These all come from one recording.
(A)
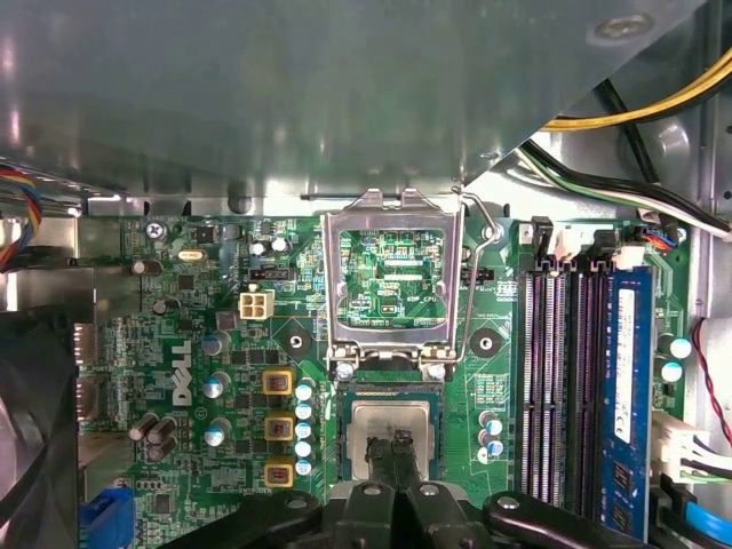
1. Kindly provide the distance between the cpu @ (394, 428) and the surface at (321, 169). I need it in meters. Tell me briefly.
They're about 0.103 meters apart.
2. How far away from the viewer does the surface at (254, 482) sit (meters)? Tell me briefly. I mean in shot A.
0.183 meters.
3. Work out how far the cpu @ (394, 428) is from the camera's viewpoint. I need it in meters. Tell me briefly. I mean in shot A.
Close to 0.175 meters.
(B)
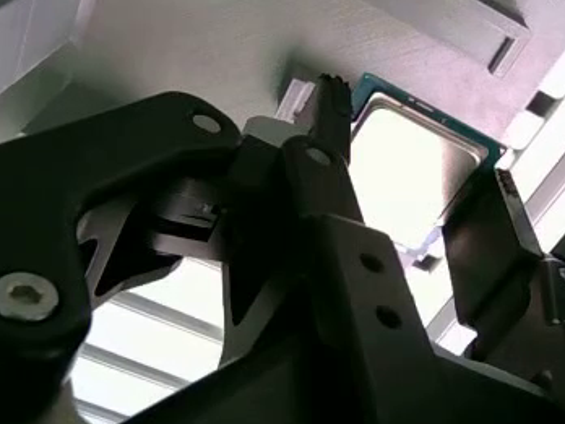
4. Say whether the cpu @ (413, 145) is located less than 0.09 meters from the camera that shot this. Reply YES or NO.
NO
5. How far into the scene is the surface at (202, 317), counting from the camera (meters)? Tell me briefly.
I'd estimate 0.293 meters.
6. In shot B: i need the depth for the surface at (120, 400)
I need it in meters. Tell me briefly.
Maybe 0.330 meters.
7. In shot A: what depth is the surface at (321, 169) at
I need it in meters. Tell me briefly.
It's 0.131 meters away.
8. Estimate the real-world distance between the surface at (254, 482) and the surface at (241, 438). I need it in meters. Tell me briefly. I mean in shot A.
Looks like 0.019 meters.
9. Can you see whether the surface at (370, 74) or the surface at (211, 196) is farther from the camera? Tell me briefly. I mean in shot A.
That's the surface at (211, 196).
